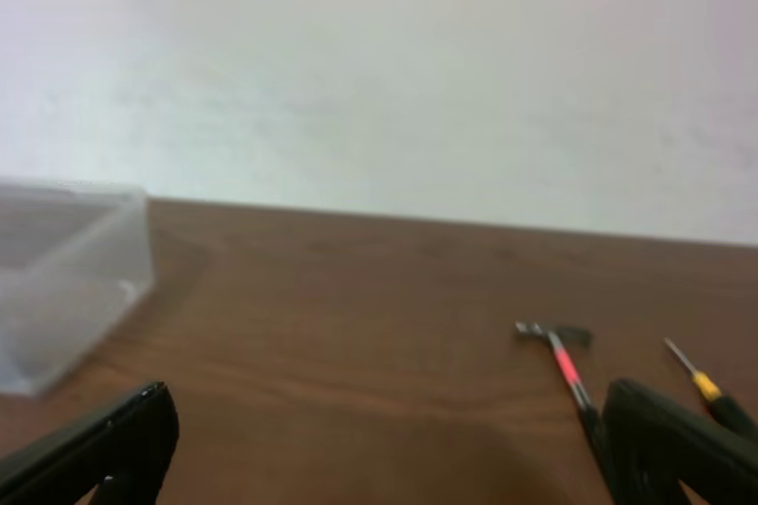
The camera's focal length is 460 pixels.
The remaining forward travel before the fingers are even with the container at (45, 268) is 19.4 centimeters.
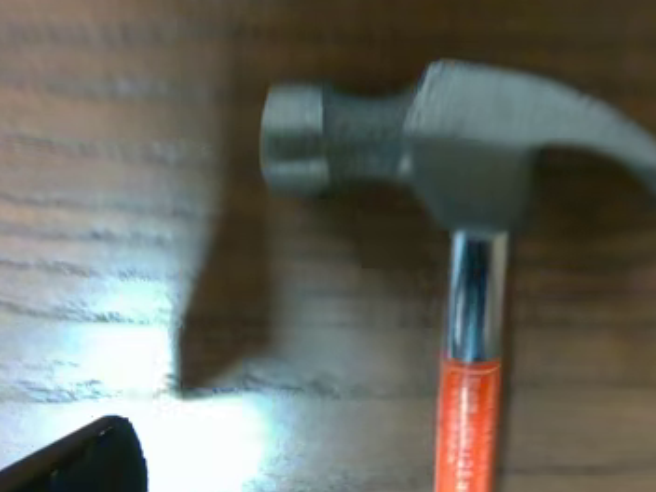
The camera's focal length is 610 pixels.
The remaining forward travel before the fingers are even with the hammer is 1.0 centimeters.
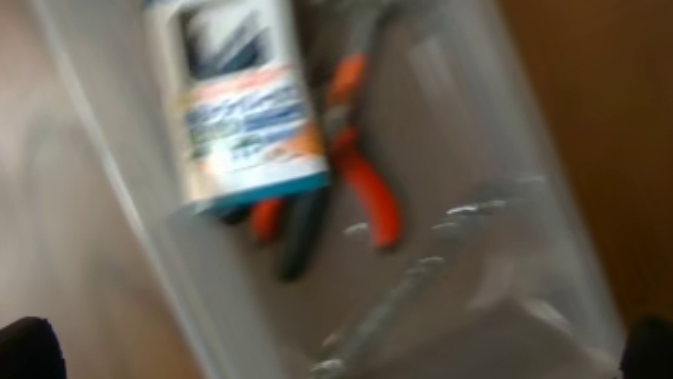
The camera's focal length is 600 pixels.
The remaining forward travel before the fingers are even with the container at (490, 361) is 22.1 centimeters.
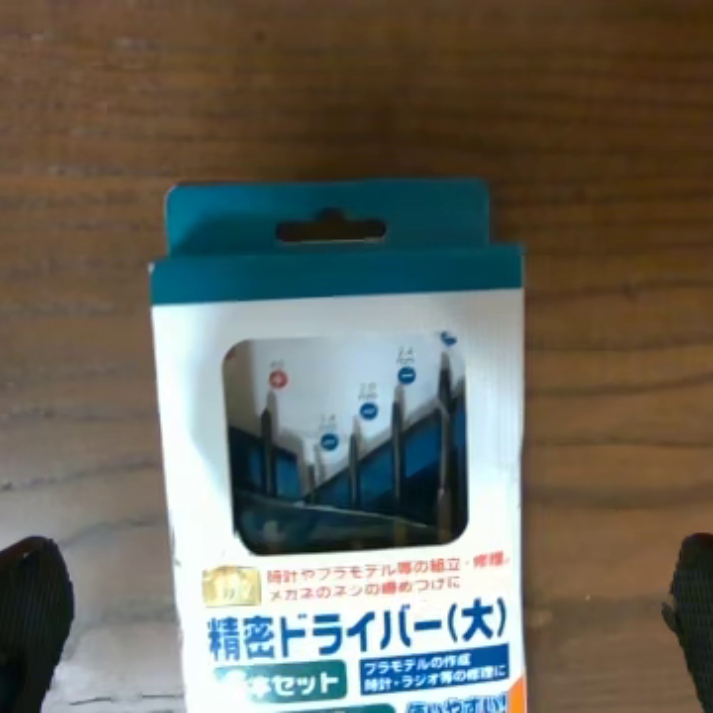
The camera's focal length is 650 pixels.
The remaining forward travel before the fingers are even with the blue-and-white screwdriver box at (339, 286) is 5.0 centimeters.
